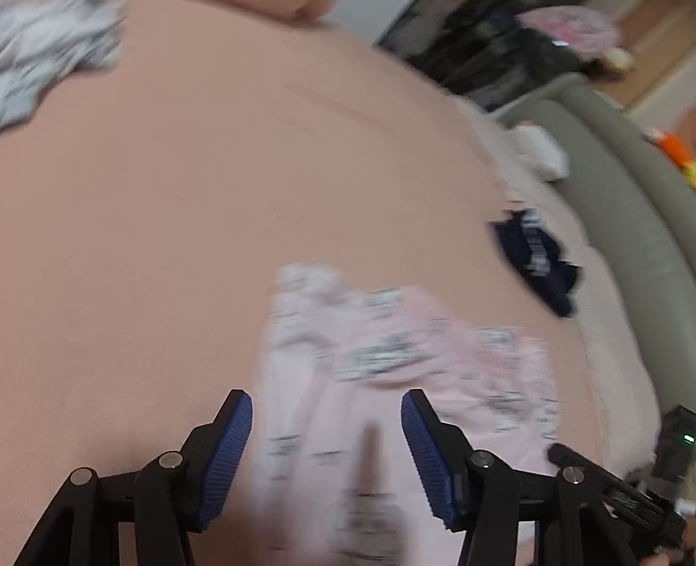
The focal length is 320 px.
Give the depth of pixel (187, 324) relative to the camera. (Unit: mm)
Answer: 135 millimeters from the camera.
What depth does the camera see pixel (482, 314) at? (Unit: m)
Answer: 0.302 meters or so.
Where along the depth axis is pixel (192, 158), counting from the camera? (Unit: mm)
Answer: I'd estimate 192 millimeters.
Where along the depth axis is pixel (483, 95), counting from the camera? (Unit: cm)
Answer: Looks like 183.7 centimeters.
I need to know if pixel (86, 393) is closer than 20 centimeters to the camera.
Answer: yep
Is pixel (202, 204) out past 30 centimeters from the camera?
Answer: nope
